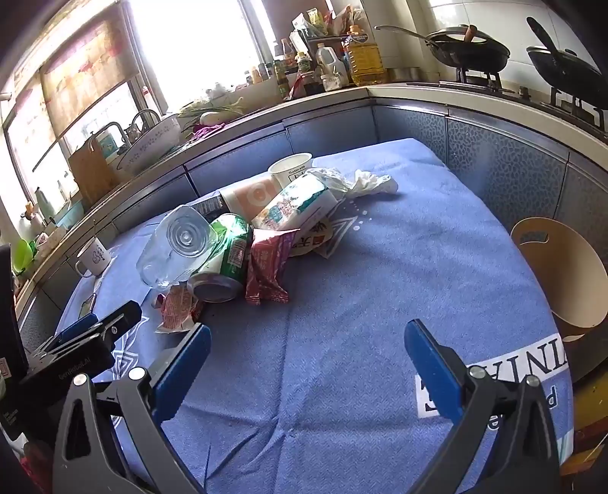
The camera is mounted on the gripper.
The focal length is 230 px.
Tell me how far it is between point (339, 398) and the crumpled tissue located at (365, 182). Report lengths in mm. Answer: ~248 millimetres
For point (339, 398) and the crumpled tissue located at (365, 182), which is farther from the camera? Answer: The crumpled tissue located at (365, 182)
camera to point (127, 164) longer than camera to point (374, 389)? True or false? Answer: True
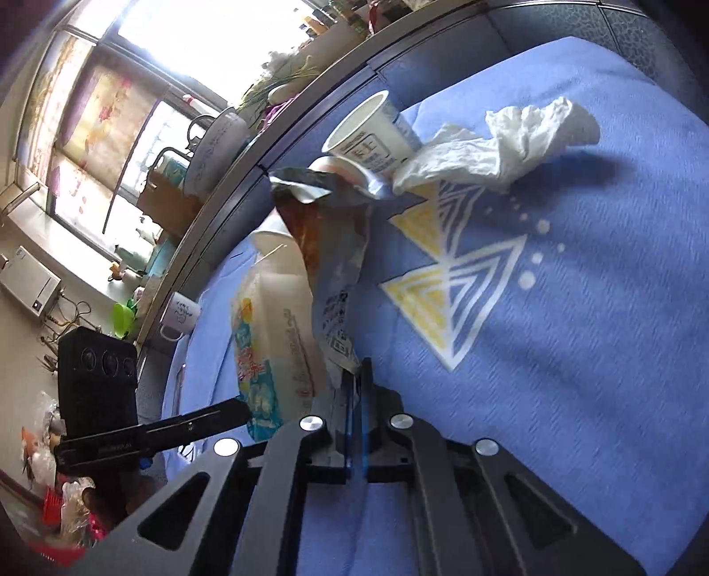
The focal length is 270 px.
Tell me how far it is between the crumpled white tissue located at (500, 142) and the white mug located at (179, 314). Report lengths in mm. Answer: ~657 millimetres
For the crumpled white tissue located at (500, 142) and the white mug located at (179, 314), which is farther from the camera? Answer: The white mug
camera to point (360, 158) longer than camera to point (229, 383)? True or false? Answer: False
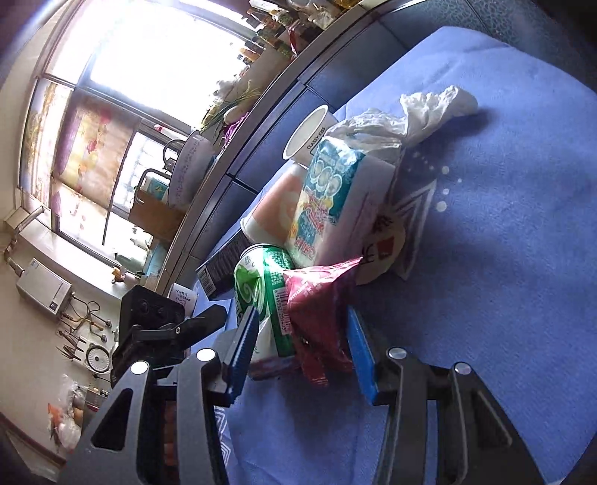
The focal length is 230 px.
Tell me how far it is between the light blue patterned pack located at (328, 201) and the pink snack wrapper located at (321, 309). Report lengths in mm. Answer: ~76 millimetres
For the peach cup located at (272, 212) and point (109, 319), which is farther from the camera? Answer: Point (109, 319)
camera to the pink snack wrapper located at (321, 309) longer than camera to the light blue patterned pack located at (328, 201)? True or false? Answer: False
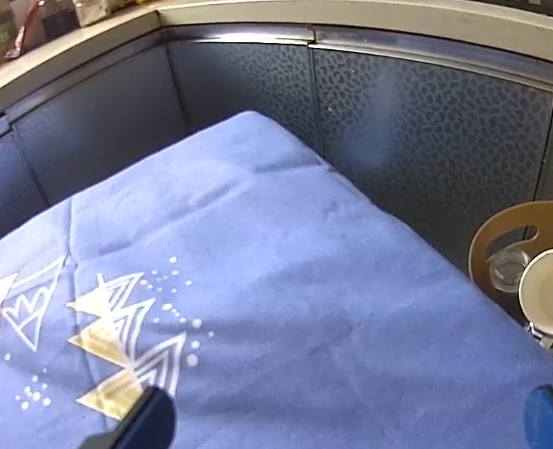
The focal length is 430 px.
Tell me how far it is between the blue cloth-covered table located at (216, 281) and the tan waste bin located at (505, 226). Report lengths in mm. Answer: ~280 millimetres
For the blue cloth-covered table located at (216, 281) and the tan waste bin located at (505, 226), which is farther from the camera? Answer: The tan waste bin
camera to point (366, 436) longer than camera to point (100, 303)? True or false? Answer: False
